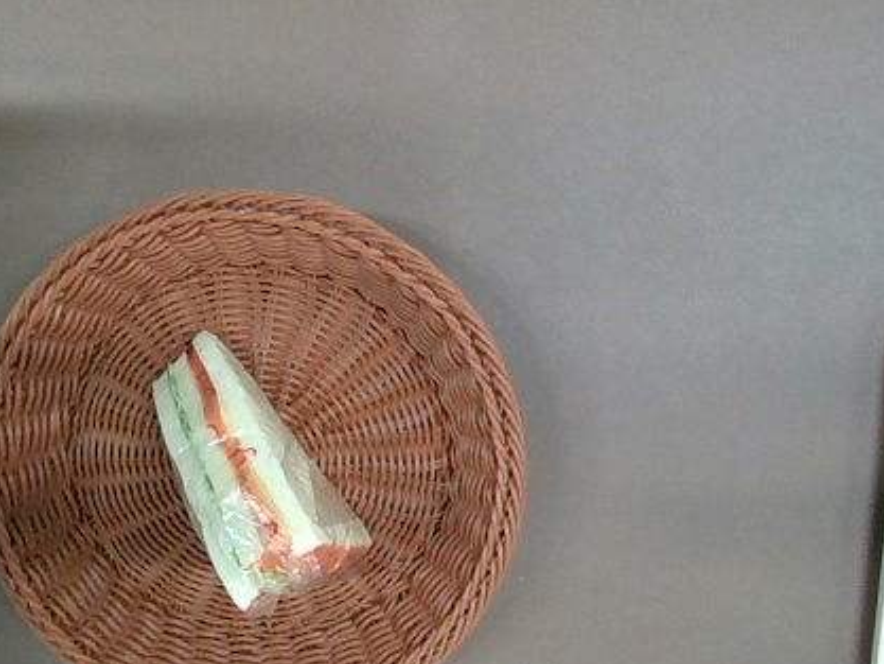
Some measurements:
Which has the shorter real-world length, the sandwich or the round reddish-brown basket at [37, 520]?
the sandwich
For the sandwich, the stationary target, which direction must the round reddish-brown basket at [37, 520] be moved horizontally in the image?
right
